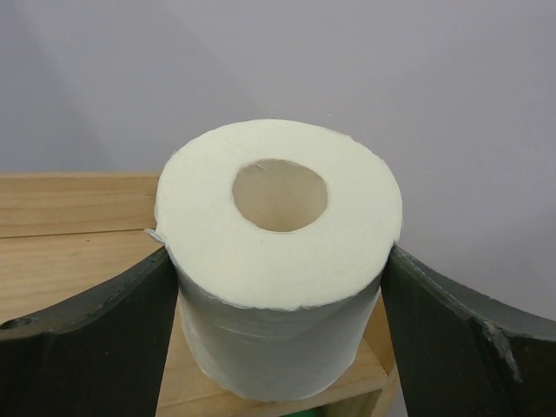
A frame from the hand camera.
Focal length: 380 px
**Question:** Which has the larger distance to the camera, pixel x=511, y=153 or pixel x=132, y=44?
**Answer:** Pixel x=132, y=44, it's more distant.

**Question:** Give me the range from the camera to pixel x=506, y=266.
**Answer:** Depth: 14.8 in.

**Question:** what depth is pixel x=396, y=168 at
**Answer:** The camera is 15.1 in from pixel x=396, y=168.

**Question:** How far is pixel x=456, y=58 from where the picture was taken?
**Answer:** 12.8 in or so.

